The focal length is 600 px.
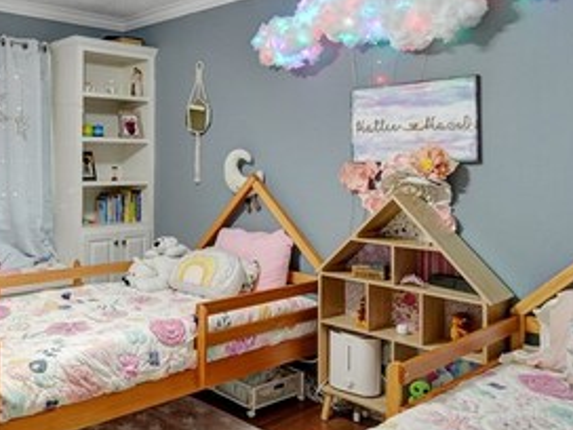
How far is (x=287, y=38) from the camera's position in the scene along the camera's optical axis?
12.4 ft

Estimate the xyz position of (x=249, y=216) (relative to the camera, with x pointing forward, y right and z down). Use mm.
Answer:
(4214, -291, 11)

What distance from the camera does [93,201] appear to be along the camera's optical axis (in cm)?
462

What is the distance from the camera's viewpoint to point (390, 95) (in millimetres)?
3472

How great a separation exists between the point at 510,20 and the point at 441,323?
1494 mm

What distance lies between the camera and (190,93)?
14.6 feet

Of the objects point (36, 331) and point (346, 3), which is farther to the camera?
point (346, 3)

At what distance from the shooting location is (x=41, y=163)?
4.19 metres

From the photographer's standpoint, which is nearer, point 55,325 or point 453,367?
point 55,325

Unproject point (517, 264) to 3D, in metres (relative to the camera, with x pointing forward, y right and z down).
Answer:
(3.19, 1.04, 0.24)

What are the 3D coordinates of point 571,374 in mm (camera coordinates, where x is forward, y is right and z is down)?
(2562, 1025, 605)

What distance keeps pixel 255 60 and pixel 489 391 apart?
2533 mm

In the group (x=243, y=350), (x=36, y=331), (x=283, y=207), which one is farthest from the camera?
(x=283, y=207)

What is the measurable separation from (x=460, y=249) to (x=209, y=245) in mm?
1806

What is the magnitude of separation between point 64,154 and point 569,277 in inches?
128

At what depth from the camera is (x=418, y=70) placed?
3442 mm

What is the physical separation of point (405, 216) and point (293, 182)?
0.83m

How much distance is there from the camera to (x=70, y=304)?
3165 millimetres

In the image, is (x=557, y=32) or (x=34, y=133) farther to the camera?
(x=34, y=133)

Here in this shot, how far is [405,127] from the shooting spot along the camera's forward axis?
11.3 ft

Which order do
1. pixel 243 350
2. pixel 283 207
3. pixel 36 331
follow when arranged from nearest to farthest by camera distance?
pixel 36 331, pixel 243 350, pixel 283 207

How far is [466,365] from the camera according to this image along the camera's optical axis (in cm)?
327

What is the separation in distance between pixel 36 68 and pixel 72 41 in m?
0.33
